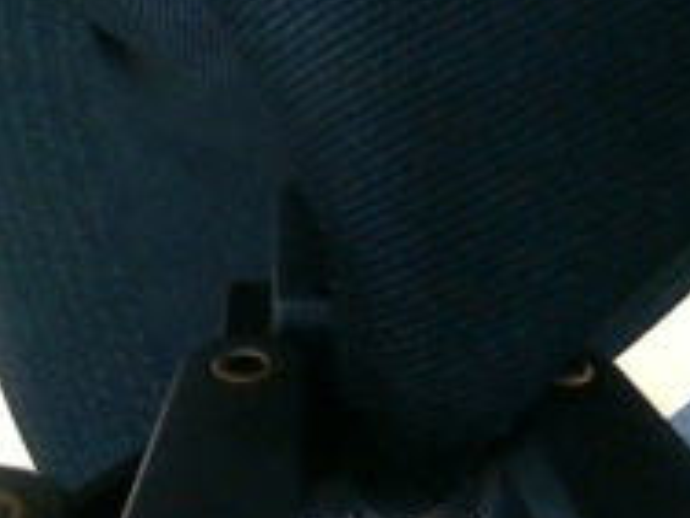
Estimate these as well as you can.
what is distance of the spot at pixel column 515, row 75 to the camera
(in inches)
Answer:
Maybe 2.8 in.
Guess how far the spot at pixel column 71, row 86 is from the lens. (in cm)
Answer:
Around 17.2 cm.
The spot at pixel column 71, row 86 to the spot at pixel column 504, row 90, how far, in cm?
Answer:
approx 12.9 cm
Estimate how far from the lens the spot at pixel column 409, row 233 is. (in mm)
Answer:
It's 74 mm away.
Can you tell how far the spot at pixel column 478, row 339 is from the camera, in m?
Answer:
I'd estimate 0.076 m.
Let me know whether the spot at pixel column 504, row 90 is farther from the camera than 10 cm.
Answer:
No.
